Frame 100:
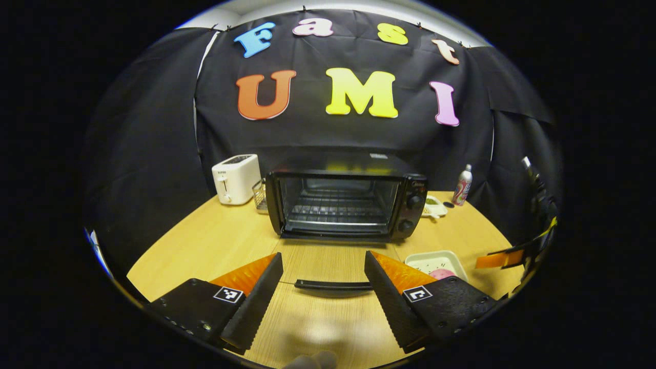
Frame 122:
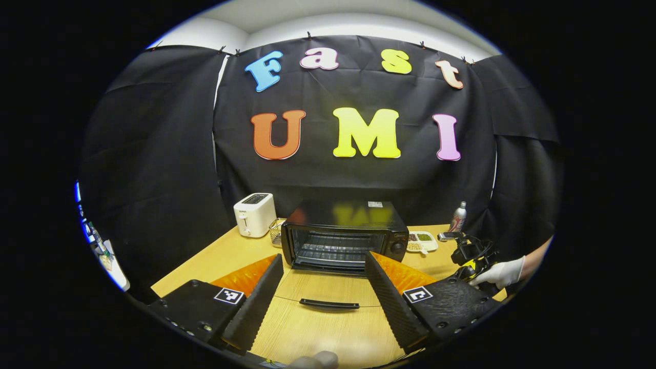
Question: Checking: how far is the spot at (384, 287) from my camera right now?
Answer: 3.5 inches

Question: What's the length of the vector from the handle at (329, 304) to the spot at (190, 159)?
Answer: 37.1 inches

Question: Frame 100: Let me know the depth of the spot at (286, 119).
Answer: 26.0 inches

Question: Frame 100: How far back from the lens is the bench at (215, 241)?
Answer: 13.2 inches

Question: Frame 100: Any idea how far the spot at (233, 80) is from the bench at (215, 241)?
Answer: 32.5 inches

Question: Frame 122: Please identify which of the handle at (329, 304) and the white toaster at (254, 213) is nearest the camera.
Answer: the handle

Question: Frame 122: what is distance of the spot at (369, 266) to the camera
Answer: 5.1 inches

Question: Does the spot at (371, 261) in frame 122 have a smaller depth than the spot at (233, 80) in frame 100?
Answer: yes

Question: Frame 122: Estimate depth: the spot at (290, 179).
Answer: 32.8 inches

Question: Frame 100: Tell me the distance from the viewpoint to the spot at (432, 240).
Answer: 13.6 inches

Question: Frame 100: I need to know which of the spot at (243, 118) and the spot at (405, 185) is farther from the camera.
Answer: the spot at (243, 118)

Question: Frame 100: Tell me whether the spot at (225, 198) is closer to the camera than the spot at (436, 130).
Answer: yes

